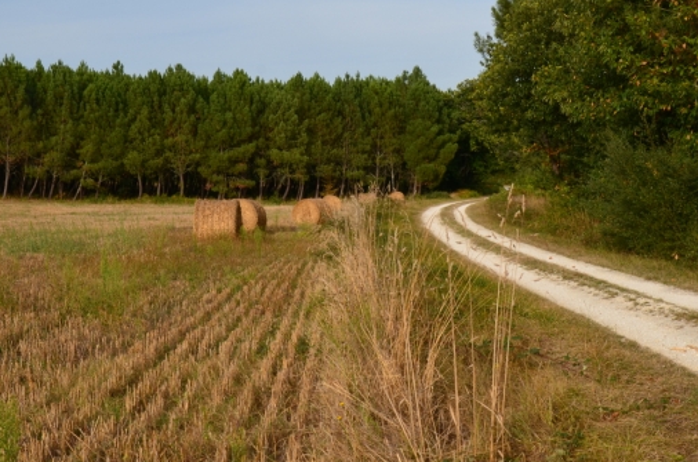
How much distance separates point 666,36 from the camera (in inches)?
590

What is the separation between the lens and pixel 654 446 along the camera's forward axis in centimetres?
472

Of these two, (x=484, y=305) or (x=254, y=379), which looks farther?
(x=484, y=305)

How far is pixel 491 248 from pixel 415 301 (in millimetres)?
12295

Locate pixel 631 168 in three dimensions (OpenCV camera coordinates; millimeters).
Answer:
(7010, -1543, 17057)

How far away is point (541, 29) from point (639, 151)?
11.2 meters

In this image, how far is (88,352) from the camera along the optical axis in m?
8.06

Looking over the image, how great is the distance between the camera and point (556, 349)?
7.73m

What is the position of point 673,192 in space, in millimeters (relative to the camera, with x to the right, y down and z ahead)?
(7511, -893, 15855)

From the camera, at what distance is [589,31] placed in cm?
1756

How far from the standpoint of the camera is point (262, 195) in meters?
68.8

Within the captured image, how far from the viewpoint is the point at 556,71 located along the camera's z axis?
800 inches

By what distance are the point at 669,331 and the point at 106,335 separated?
23.0 ft

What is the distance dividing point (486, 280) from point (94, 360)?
6654 millimetres

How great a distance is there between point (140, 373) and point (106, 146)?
55.2m

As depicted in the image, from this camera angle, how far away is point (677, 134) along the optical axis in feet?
52.9

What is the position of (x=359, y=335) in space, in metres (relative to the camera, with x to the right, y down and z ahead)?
(0.09, 0.95, 6.25)

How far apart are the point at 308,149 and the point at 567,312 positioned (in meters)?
57.1

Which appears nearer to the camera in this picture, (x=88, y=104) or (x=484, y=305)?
(x=484, y=305)

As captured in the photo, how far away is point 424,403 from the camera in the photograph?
4.87 meters

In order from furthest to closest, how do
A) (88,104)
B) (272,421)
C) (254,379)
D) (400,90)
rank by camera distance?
(400,90), (88,104), (254,379), (272,421)

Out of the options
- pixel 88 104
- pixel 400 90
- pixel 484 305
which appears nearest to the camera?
pixel 484 305
